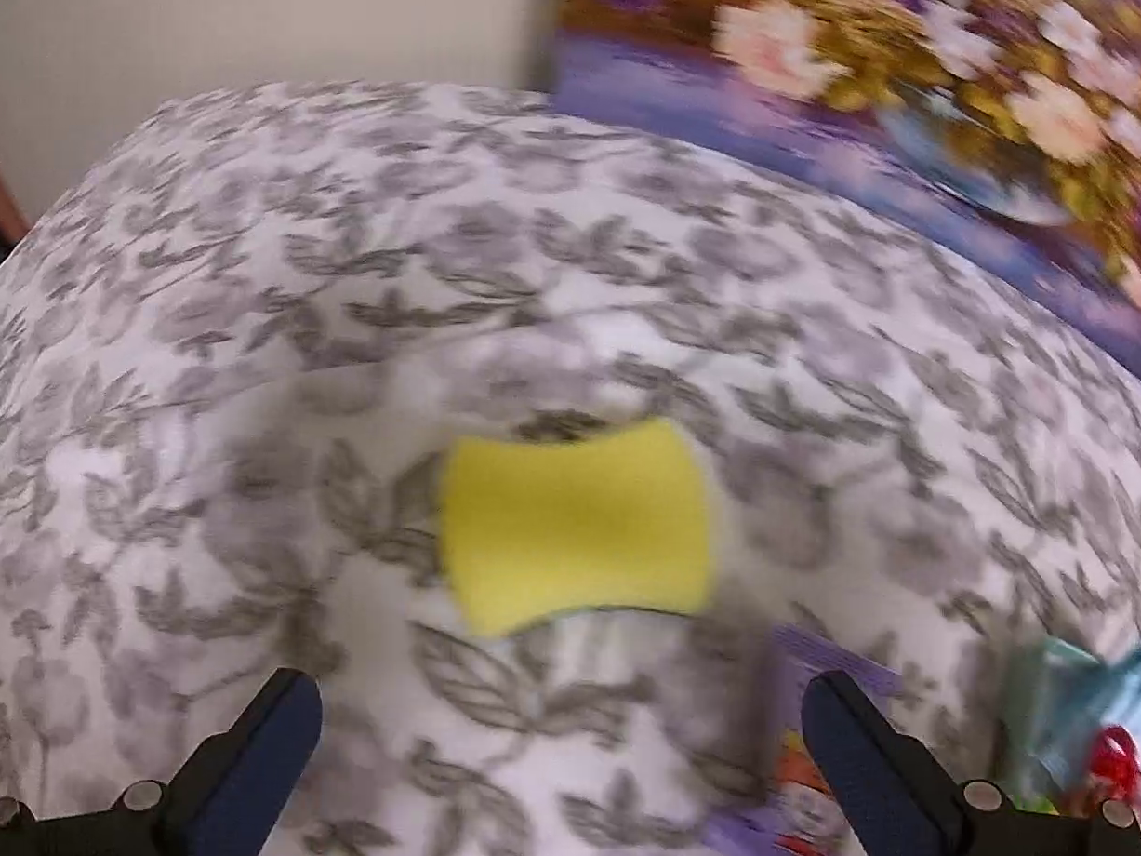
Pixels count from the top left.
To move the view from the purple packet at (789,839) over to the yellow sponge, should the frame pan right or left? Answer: left
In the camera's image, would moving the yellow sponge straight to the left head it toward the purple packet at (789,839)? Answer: no
